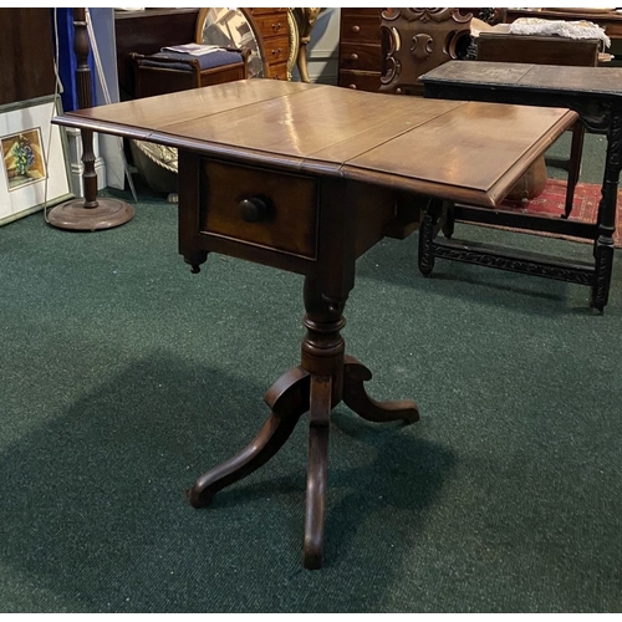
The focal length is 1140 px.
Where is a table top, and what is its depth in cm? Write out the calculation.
Pixel: (345, 136)
Opposite edges: (57, 117), (543, 151)
Apparent span = sqrt((543 - 57)^2 + (151 - 117)^2) = 487 px
Real span: about 78.4 cm
Depth = focal length * real span / apparent span = 1140 * 78.4 / 487 = 183.5 cm
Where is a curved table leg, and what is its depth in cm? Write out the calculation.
Pixel: (317, 470)
Opposite edges: (312, 567), (322, 376)
Apparent span = sqrt((322 - 312)^2 + (567 - 376)^2) = 191 px
Real span: about 34.8 cm
Depth = focal length * real span / apparent span = 1140 * 34.8 / 191 = 207.7 cm
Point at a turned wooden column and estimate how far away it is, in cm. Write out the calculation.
Pixel: (90, 203)
Opposite edges: (80, 9), (90, 230)
Apparent span = sqrt((90 - 80)^2 + (230 - 9)^2) = 221 px
Real span: about 68.3 cm
Depth = focal length * real span / apparent span = 1140 * 68.3 / 221 = 352.3 cm
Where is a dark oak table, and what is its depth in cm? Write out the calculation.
Pixel: (320, 214)
Opposite edges: (208, 501), (353, 91)
Apparent span = sqrt((353 - 208)^2 + (501 - 91)^2) = 435 px
Real span: about 71.3 cm
Depth = focal length * real span / apparent span = 1140 * 71.3 / 435 = 186.9 cm
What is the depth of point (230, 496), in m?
2.13
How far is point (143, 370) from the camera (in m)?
2.55
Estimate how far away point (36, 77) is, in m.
3.50
